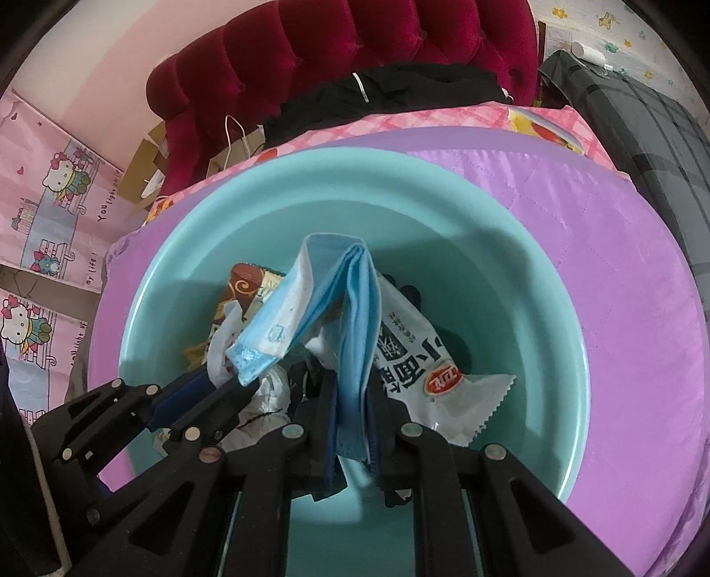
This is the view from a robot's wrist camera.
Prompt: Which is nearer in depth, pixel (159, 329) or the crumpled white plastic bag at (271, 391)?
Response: crumpled white plastic bag at (271, 391)

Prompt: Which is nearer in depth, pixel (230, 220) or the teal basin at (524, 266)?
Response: teal basin at (524, 266)

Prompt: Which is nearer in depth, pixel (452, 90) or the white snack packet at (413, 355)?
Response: white snack packet at (413, 355)

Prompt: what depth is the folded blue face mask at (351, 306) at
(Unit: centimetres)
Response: 10.7

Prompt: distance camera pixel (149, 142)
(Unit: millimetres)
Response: 791

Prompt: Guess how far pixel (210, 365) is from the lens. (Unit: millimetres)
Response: 121

